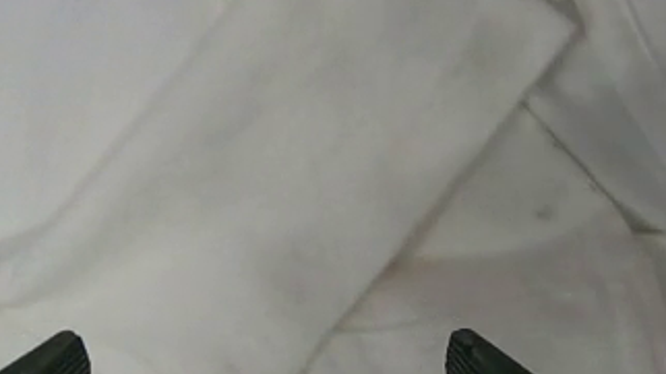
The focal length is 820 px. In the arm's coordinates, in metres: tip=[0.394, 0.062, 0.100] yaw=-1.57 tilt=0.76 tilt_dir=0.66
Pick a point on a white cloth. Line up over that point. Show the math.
White cloth: pixel (3, 67)
Spot straight below the gripper: (428, 234)
Offset right in the picture ≈ -0.155 m
Offset up in the picture ≈ 0.039 m
Picture right, in the arm's axes = (cos(yaw), sin(yaw)) = (cos(-1.57), sin(-1.57)) = (0.001, -1.000)
Picture up, in the arm's axes = (-sin(yaw), cos(yaw)) = (1.000, 0.001)
Move = offset right · picture right + offset up · picture up = -0.155 · (0.001, -1.000) + 0.039 · (1.000, 0.001) = (0.039, 0.155) m
Target = tip + move = (0.394, 0.062) + (0.039, 0.155) = (0.433, 0.217) m
Length of the move = √(0.039² + 0.155²) = 0.160 m
Already lined up (within 0.02 m)? 0.160 ≥ 0.02, so no
